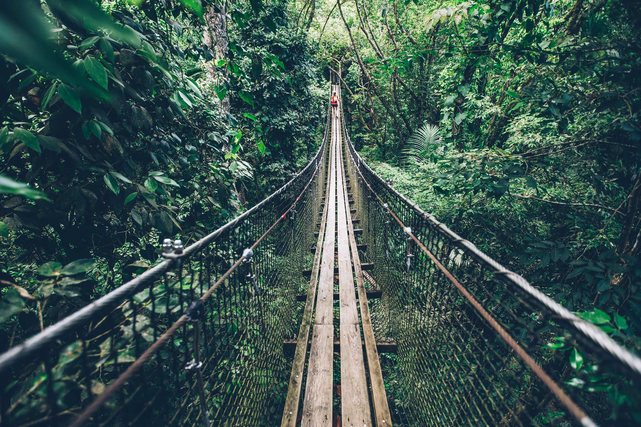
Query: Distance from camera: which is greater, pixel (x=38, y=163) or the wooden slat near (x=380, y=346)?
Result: wooden slat near (x=380, y=346)
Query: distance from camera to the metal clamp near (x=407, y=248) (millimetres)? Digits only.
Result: 1826
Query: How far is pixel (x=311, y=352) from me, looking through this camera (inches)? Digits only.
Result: 82.1
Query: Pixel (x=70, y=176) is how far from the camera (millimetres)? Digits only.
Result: 1320
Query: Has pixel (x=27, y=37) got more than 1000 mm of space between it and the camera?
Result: nope
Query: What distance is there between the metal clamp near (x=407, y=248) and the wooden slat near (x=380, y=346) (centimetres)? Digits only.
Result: 85.7
